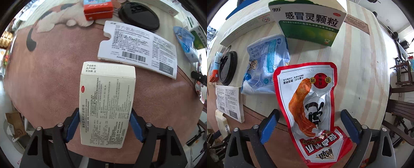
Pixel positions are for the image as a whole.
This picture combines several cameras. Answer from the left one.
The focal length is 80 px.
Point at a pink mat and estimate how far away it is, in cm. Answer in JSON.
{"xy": [51, 77], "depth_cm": 15.8}
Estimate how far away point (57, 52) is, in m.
0.153
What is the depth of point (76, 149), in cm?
16.4
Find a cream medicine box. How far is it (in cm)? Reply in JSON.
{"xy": [107, 103], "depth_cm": 9.7}
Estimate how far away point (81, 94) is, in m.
0.097
